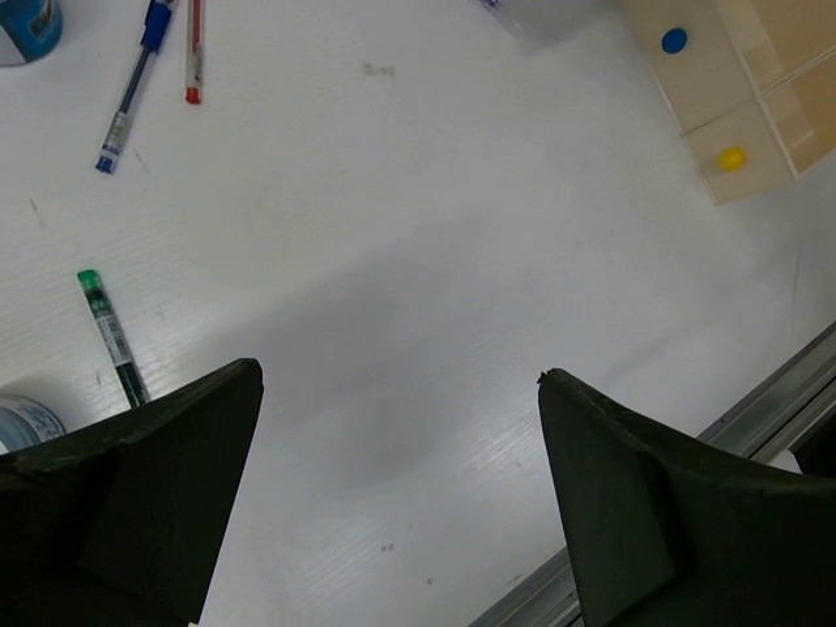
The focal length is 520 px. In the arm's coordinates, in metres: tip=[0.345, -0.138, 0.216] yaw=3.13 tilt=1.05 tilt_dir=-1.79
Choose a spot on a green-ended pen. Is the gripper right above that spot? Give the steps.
Green-ended pen: pixel (92, 284)
Going straight down, the gripper lands at: (306, 381)
Error right in the picture ≈ -0.127 m
Error up in the picture ≈ 0.056 m
Picture right, in the arm's axes = (cos(yaw), sin(yaw)) = (cos(3.13), sin(3.13)) = (-1.000, 0.012)
Picture up, in the arm's axes = (-sin(yaw), cos(yaw)) = (-0.012, -1.000)
Move = error right * picture right + error up * picture up = -0.127 * (-1.000, 0.012) + 0.056 * (-0.012, -1.000) = (0.126, -0.058) m
Goal = tip + move = (0.345, -0.138) + (0.126, -0.058) = (0.471, -0.196) m
Length of the move = sqrt(0.126^2 + (-0.058)^2) = 0.139 m
Lined up (within 0.02 m)? 0.139 >= 0.02, so no
